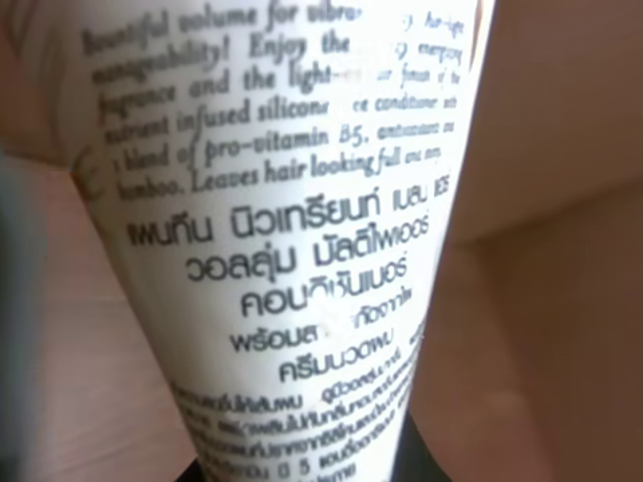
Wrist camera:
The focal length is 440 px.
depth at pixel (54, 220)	46 cm
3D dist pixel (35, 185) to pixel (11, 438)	26 cm
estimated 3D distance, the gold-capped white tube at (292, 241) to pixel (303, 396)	2 cm
